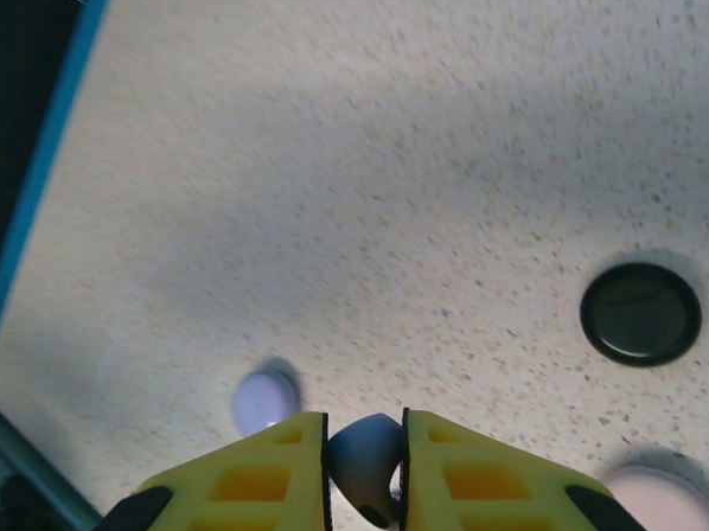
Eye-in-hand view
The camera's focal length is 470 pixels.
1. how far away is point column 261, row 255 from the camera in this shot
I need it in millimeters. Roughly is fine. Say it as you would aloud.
three hundred fifty-seven millimetres
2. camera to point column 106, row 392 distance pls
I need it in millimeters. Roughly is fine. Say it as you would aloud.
four hundred twenty-three millimetres
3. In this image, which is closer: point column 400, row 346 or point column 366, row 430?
point column 366, row 430
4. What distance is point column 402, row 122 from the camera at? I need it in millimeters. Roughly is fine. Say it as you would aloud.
three hundred fifteen millimetres
